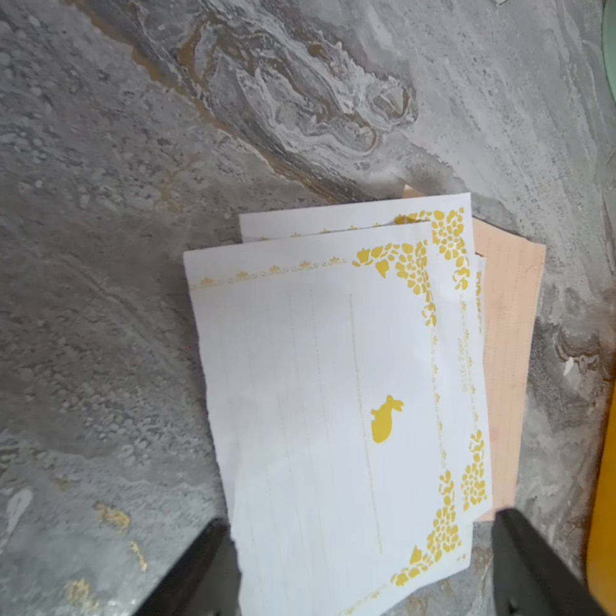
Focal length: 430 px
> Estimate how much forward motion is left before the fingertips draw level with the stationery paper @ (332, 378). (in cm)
Approximately 6.5cm
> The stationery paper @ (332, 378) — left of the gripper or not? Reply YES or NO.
YES
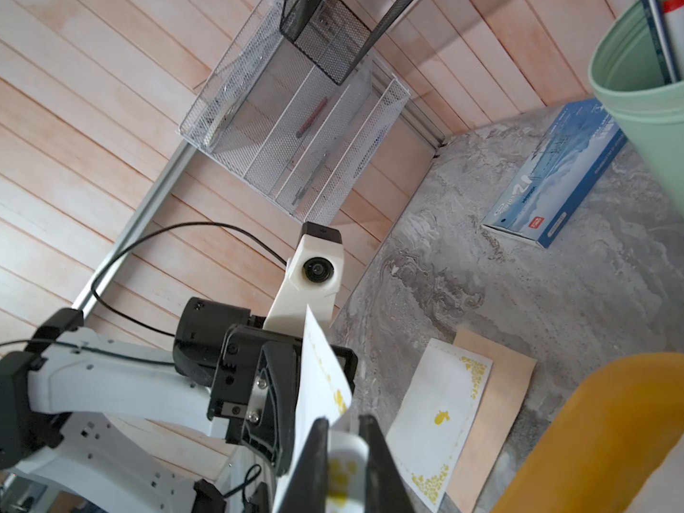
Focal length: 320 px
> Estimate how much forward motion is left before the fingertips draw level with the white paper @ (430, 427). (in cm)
Approximately 17.0cm
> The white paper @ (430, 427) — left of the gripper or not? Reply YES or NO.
NO
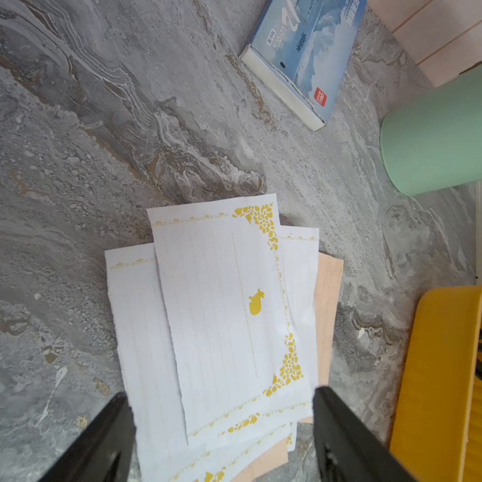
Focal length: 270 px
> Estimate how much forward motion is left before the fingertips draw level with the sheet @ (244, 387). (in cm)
Approximately 6.9cm
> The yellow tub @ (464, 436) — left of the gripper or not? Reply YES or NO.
NO
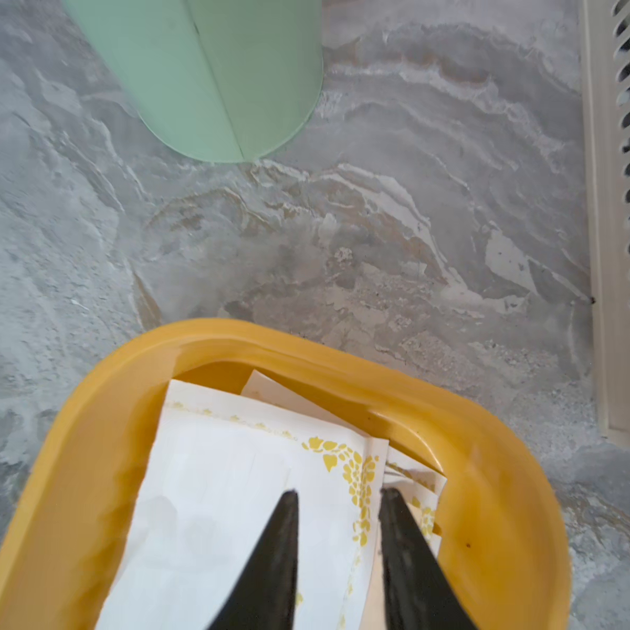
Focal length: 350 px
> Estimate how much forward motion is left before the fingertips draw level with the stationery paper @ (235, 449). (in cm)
Approximately 4.1cm
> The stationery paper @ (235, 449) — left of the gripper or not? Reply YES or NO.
YES
